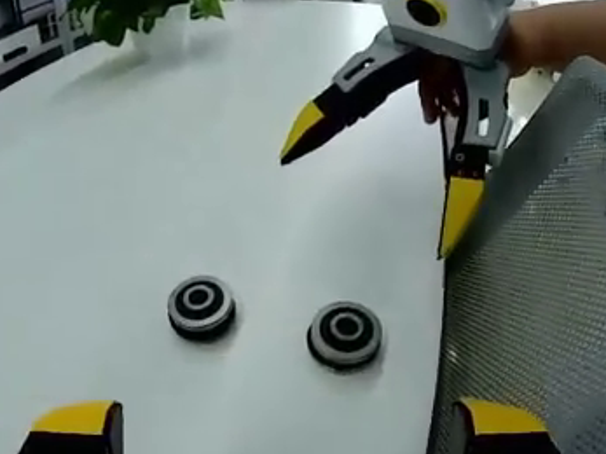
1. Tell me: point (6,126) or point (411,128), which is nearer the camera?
point (411,128)
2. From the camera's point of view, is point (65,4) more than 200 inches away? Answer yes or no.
No
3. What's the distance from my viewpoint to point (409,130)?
It's roughly 17.4 inches from the lens.
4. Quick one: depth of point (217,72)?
Maybe 25.1 inches.
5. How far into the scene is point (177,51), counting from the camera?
I'd estimate 29.9 inches.
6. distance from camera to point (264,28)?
38.5 inches from the camera.
